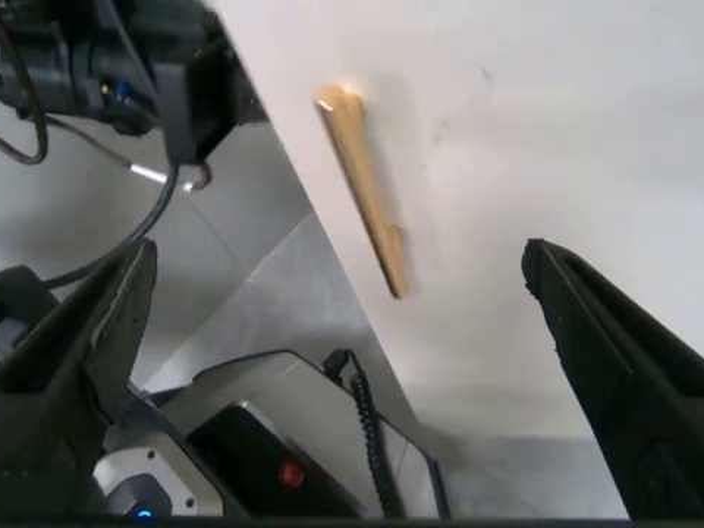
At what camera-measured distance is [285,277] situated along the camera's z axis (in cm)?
102.9

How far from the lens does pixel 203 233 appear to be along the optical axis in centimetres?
92.9

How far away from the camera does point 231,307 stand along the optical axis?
103.6 centimetres

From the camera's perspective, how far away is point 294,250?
3.471 ft

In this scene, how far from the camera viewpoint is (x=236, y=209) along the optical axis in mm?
965

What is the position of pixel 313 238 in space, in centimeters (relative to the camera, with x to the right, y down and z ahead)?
(-8.8, -5.7, 106.1)

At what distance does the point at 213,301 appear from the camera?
102.5 centimetres

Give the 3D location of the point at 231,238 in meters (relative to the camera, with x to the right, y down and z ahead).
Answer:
(-0.254, -0.054, 0.986)

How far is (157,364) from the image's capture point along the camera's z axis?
3.293ft

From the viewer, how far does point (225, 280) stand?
1.03 m

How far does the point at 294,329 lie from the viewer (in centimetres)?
96.3
